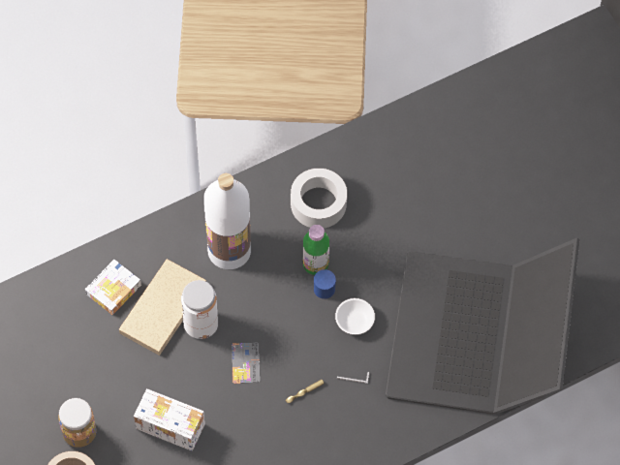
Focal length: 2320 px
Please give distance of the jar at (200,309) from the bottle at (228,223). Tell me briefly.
About 0.18 meters apart.
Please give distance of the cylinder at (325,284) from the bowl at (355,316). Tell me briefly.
About 0.09 meters apart.
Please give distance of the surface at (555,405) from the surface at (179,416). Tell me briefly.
About 1.37 meters apart.
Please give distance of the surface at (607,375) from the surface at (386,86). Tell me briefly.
About 0.96 meters apart.
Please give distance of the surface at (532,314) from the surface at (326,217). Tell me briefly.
About 0.47 meters apart.
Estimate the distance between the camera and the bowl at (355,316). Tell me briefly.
Roughly 4.67 meters from the viewpoint.
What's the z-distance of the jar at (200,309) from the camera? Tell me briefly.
Estimated at 4.53 meters.
